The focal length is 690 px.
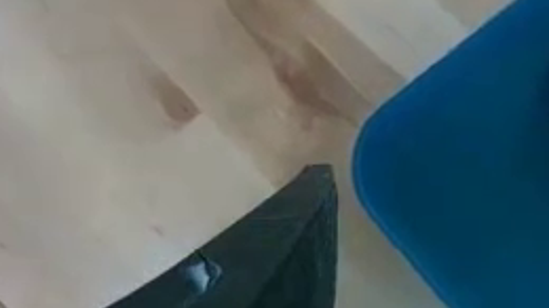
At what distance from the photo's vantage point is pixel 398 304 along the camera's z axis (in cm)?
23.1

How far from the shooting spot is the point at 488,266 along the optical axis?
0.230 metres

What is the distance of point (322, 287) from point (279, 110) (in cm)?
15.5

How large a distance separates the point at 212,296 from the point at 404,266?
172 millimetres

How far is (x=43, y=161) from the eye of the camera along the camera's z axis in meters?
0.248

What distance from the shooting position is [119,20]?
0.826 feet

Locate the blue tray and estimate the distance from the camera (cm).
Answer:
[457, 235], 23.2 cm

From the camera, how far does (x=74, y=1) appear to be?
0.834 ft

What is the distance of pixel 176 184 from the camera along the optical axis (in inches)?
9.55

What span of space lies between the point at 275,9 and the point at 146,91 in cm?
5.3

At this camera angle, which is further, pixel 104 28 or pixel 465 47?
pixel 104 28

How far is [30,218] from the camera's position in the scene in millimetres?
246

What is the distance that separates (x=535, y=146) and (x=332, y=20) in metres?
0.085

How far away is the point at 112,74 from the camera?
25.0 cm

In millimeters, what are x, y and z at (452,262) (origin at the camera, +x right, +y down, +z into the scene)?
(61, 37, 231)

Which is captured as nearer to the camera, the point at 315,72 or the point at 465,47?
the point at 465,47

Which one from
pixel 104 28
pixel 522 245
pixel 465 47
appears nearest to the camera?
pixel 465 47

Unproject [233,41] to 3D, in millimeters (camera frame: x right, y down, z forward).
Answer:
(-14, -40, 247)
